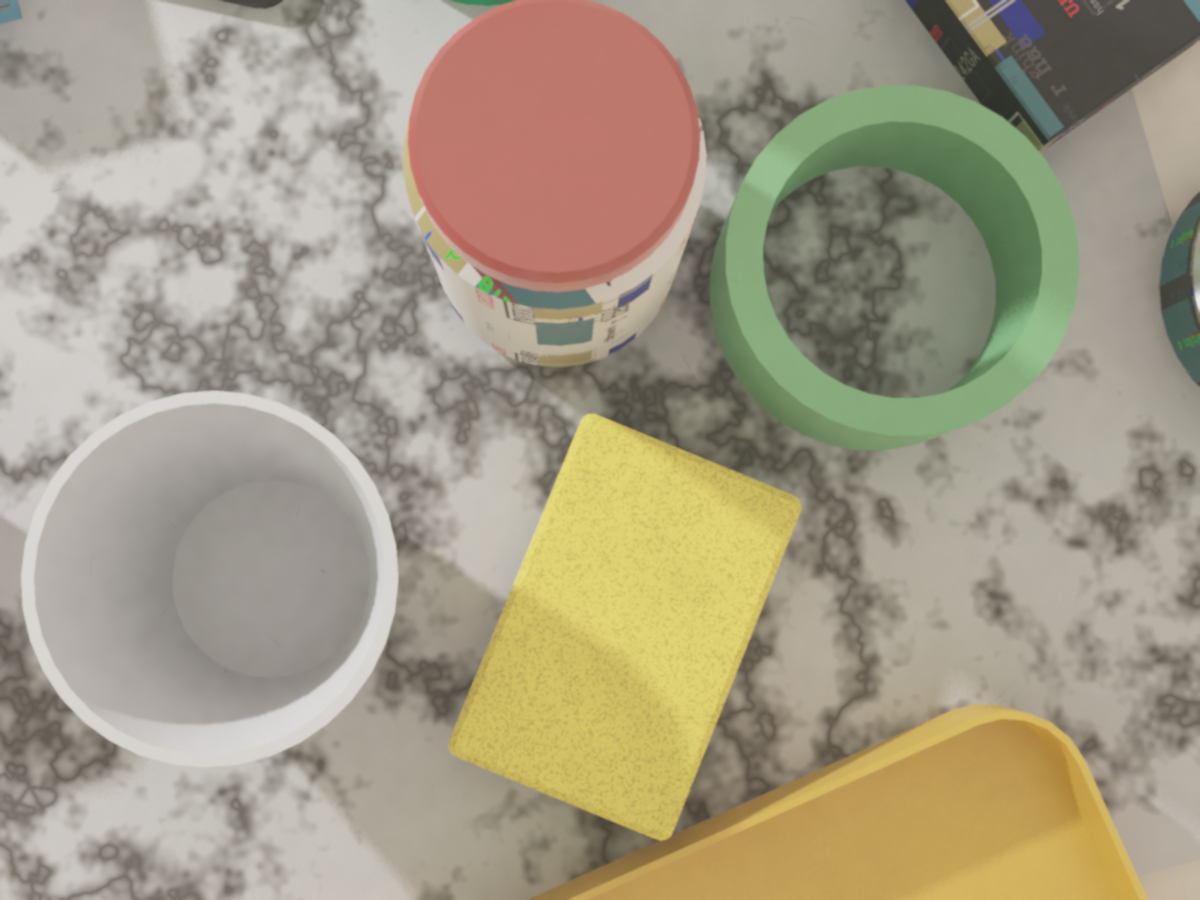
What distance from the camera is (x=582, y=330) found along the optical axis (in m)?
0.415

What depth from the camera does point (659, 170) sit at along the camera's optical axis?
14.24 inches

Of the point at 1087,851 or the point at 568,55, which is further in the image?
the point at 1087,851

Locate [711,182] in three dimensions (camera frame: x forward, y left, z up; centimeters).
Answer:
(49.1, -3.4, 8.0)

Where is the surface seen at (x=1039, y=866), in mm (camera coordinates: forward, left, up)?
(473, -127, -121)

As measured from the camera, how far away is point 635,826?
0.440 metres

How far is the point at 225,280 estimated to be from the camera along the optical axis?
0.485m

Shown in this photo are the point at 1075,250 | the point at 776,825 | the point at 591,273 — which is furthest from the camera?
the point at 776,825

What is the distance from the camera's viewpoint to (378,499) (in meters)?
0.395

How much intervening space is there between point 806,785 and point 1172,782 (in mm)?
111

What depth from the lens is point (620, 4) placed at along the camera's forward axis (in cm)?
49.5

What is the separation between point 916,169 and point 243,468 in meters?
0.216

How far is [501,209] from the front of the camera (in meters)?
0.360

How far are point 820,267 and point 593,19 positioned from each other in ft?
0.487

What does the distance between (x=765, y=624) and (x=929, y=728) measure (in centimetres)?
5.5

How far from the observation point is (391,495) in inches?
18.95
